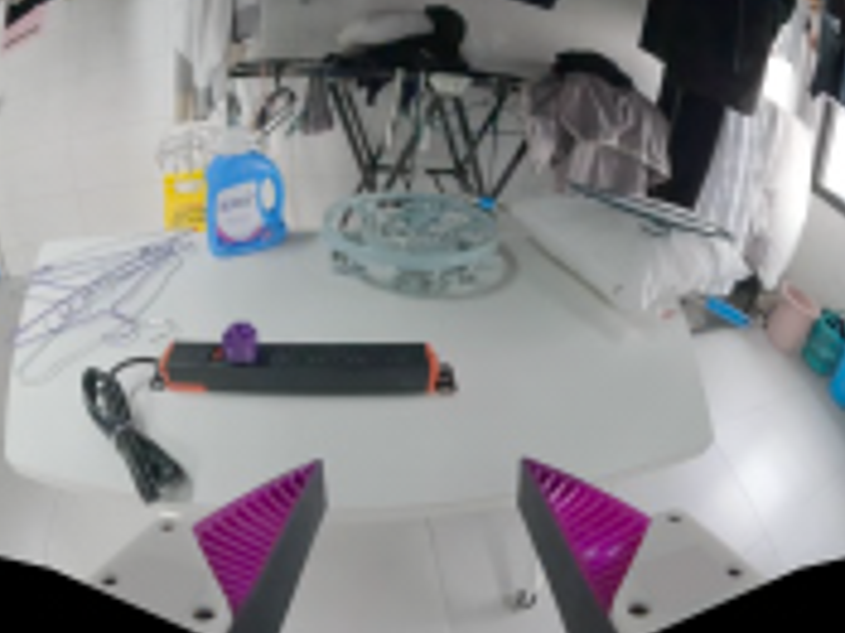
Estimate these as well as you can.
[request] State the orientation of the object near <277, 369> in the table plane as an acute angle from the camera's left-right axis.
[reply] 10 degrees
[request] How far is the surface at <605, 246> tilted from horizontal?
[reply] 41 degrees
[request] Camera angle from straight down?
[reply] 56 degrees
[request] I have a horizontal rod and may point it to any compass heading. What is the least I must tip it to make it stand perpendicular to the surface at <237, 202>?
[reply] 0 degrees
